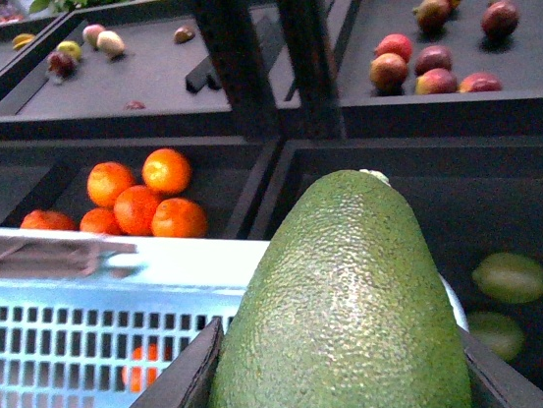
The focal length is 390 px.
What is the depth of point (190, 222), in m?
0.672
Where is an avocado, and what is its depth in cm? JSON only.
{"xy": [343, 374], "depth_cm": 6.4}
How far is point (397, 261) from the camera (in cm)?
7.7
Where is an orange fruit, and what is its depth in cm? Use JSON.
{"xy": [109, 179], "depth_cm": 78.8}
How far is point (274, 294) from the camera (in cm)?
7.6
